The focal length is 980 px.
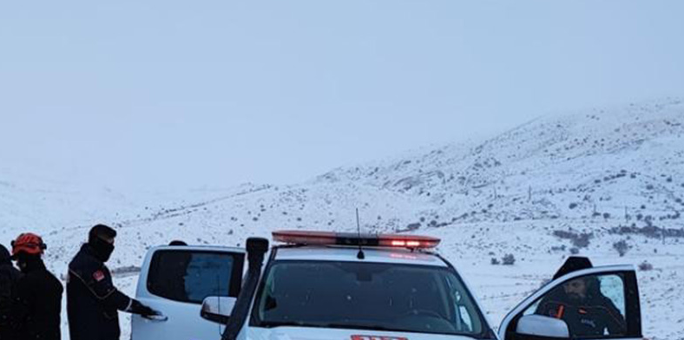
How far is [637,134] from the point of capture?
7507 cm

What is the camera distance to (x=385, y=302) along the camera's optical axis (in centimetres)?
657

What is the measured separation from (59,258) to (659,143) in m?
41.2

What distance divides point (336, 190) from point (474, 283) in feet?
97.0

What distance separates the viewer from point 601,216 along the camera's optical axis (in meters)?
47.1

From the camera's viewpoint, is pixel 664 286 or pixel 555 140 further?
pixel 555 140

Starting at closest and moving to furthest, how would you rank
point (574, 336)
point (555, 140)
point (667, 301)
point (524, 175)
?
1. point (574, 336)
2. point (667, 301)
3. point (524, 175)
4. point (555, 140)

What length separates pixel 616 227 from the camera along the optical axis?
42922mm

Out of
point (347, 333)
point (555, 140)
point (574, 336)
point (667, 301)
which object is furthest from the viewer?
point (555, 140)

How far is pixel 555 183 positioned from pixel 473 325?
54291 mm

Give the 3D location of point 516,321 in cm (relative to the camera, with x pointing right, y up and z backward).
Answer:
(119, -103, -678)

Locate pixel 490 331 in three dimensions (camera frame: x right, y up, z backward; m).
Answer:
(0.95, -1.03, -6.33)

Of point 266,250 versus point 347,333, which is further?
point 266,250

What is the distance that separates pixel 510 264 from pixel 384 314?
28.7 metres

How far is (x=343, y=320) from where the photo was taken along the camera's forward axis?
631 centimetres

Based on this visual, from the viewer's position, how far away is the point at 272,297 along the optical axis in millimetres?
6516

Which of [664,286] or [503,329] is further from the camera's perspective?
[664,286]

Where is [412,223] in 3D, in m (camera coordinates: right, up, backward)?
(3.59, -2.72, -50.43)

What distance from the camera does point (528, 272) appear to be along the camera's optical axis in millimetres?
32296

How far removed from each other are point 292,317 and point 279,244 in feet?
4.65

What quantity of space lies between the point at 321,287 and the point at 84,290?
2240mm

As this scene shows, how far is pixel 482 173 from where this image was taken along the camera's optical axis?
70.8 metres

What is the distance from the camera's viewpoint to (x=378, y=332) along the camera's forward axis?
6.12m
